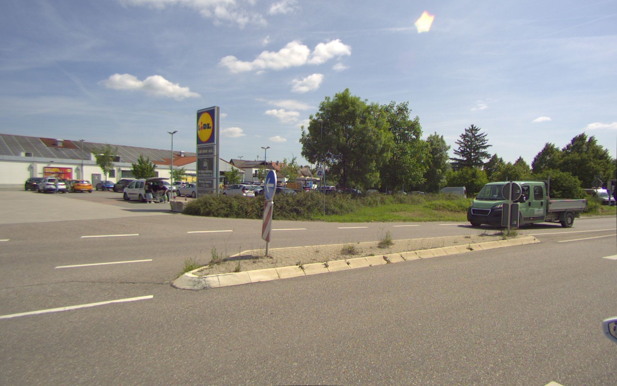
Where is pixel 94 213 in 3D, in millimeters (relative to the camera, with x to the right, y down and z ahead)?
(-10275, 816, 15061)

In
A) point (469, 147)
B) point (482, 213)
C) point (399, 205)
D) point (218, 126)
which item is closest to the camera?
point (482, 213)

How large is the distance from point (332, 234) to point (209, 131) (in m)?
11.6

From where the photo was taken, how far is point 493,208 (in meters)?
14.7

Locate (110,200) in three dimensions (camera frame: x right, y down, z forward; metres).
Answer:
(-14.60, 0.36, 23.04)

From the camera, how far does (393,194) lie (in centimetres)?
2719

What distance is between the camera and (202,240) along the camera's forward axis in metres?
8.70

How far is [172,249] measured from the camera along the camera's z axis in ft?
24.2

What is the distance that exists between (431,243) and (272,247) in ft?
13.1

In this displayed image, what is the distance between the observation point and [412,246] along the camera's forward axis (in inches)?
293

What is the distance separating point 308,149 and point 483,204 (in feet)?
40.3

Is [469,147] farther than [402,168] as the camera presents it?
Yes

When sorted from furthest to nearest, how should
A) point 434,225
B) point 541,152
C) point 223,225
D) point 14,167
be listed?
point 541,152 → point 14,167 → point 434,225 → point 223,225

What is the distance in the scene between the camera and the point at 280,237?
378 inches

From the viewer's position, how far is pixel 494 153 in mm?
72376

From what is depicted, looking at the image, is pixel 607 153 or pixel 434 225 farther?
pixel 607 153

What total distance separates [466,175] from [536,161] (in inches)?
454

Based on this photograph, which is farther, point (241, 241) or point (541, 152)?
point (541, 152)

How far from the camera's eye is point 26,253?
21.8 ft

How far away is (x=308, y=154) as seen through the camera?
23.0 meters

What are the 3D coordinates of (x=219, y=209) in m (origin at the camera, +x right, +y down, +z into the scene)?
(-4.70, 0.70, 16.28)

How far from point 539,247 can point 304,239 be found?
21.0ft

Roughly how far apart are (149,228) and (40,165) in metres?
49.5
